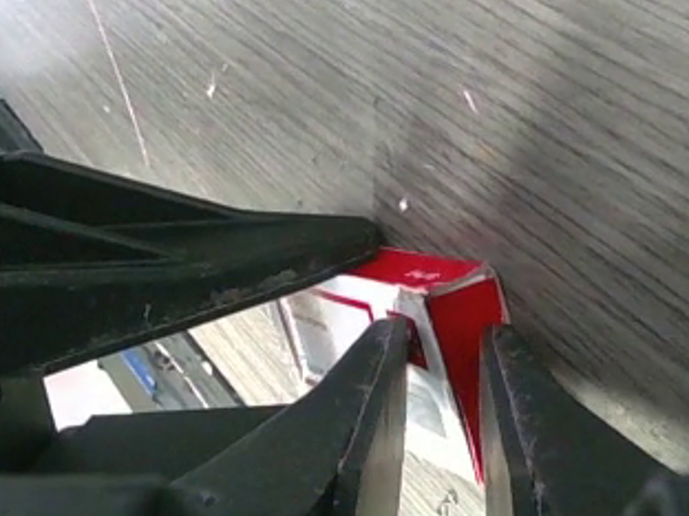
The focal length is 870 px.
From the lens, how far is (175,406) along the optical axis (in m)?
0.364

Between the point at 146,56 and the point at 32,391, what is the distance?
10.3 centimetres

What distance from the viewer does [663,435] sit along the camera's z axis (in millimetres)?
127

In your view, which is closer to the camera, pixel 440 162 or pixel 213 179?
pixel 440 162

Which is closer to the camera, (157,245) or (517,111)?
(517,111)

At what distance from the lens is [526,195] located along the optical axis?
0.134 metres

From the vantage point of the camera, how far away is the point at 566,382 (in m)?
0.143

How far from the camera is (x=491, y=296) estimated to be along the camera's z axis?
0.148 m

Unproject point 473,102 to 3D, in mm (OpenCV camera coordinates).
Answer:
(21, -25, 136)

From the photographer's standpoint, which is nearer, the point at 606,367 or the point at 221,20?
the point at 606,367

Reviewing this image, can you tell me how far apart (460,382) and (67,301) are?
0.214ft

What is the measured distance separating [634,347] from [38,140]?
0.344 m

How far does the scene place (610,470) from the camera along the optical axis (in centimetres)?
8.0

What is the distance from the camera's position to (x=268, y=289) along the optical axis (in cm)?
15.9

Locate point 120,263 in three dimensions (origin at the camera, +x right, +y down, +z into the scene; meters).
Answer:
(-0.038, 0.001, 0.154)

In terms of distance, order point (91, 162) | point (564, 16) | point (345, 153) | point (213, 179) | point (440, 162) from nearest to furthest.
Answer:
point (564, 16)
point (440, 162)
point (345, 153)
point (213, 179)
point (91, 162)

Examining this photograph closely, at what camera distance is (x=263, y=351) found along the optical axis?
261mm

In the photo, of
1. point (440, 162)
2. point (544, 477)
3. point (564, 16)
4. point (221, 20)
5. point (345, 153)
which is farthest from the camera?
point (221, 20)

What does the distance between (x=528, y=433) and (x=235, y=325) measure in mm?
188

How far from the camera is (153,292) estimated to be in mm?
147

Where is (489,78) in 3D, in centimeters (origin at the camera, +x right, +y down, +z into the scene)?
(2.2, -2.8, 13.1)

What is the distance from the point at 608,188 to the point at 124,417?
0.124 m

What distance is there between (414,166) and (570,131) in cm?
4.2
